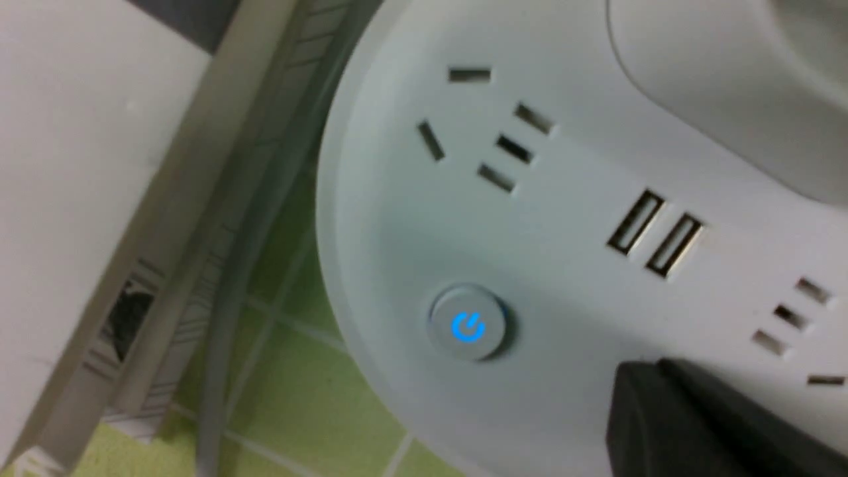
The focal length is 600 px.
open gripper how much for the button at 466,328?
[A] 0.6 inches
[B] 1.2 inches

[A] 0.6 inches

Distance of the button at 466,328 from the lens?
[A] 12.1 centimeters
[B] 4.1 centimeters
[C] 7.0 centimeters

[A] 12.1 centimeters

